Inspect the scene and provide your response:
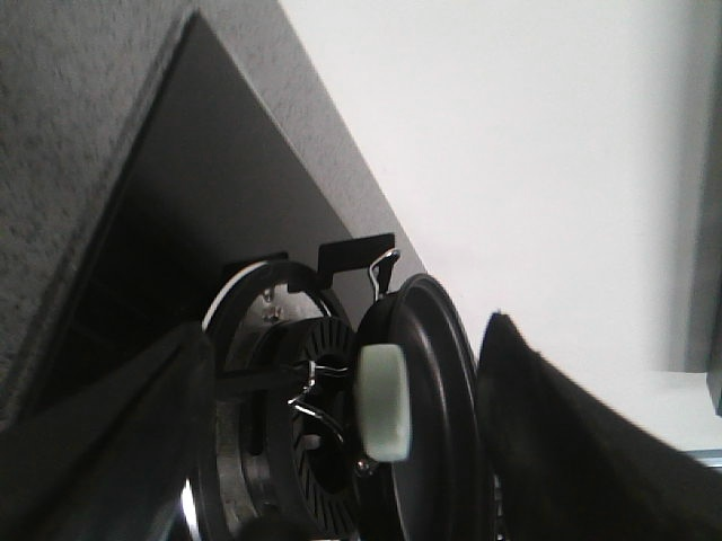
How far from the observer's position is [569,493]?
0.270 ft

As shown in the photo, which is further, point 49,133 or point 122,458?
point 49,133

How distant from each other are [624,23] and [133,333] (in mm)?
359

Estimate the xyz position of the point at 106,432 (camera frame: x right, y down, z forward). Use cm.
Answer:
(-3.4, 2.5, 7.4)

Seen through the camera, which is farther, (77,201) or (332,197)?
(332,197)

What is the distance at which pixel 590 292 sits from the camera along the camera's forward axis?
0.667m

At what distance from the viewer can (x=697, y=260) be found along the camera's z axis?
0.593m

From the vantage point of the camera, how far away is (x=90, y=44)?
0.739 feet

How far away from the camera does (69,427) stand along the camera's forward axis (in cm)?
7.3

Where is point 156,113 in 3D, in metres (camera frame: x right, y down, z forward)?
(-0.094, -0.060, 0.254)

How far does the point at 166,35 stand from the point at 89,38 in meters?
0.054

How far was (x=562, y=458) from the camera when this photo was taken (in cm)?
8.5

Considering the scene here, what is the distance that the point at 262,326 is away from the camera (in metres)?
0.283

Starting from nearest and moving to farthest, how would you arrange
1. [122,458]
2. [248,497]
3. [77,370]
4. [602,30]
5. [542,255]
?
[122,458]
[77,370]
[248,497]
[602,30]
[542,255]

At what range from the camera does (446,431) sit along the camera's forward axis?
1.120ft

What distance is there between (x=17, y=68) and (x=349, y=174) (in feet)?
1.008

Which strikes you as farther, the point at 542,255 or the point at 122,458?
the point at 542,255

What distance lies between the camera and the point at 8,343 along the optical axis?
17.5 centimetres

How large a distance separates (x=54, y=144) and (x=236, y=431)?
5.46 inches

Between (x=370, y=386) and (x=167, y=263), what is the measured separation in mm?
126

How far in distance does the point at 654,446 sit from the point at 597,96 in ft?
1.335

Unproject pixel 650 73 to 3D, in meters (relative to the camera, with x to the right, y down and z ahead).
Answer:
(0.210, -0.125, 0.405)

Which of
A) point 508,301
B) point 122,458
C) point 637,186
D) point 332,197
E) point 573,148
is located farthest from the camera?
point 508,301
